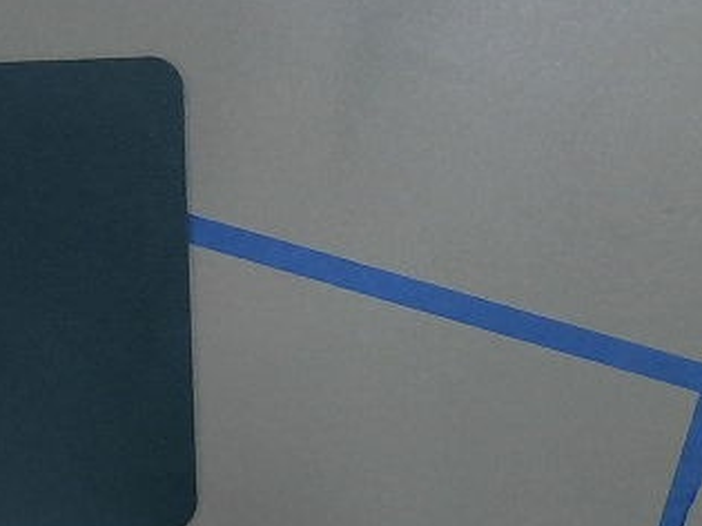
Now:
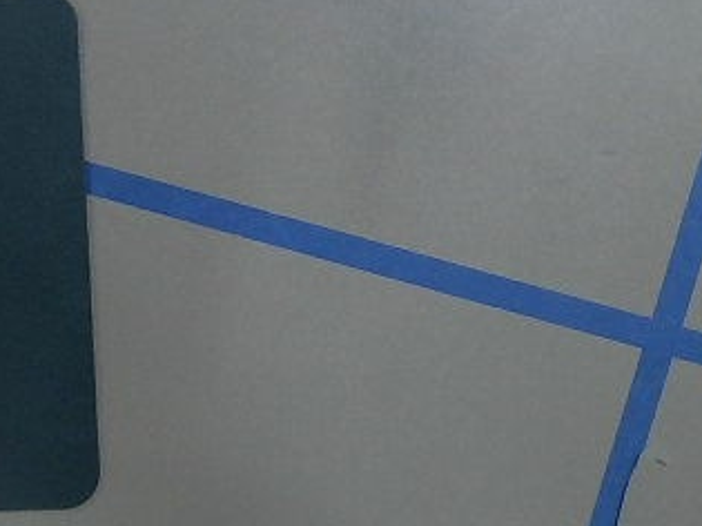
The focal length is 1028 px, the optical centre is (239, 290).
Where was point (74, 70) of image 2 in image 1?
[179, 130]
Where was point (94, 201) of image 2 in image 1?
[196, 251]
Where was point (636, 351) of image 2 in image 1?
[694, 394]
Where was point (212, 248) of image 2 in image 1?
[304, 295]
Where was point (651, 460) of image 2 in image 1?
out of view
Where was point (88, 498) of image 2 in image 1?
[184, 524]
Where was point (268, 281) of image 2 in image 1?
[355, 326]
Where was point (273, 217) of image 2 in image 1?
[360, 267]
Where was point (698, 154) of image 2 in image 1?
out of view
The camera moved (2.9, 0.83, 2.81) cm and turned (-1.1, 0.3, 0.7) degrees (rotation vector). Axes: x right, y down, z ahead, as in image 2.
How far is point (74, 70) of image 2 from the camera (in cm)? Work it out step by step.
Match in image 1: (179, 130)
Lens distortion: small
Corrected for the turn = (179, 130) rotated by (1.1, -0.3, -0.7) degrees = (171, 110)
Parallax in x = 171 - 74 = 97 px
Pixels from centre = 171 - 239 = -68 px
Depth = (focal length * move right - pixels from centre * move ahead) / parallax = (1028 * 2.9 - (-68) * 2.81) / 97 = (2981.2 - (-191.08)) / 97 = 3172.28 / 97 = 32.7 cm
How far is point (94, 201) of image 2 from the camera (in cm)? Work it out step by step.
Match in image 1: (196, 251)
Lens distortion: small
Corrected for the turn = (196, 251) rotated by (1.1, -0.3, -0.7) degrees = (190, 232)
Parallax in x = 190 - 94 = 96 px
Pixels from centre = 190 - 239 = -49 px
Depth = (focal length * move right - pixels from centre * move ahead) / parallax = (1028 * 2.9 - (-49) * 2.81) / 96 = (2981.2 - (-137.69)) / 96 = 3118.89 / 96 = 32.5 cm
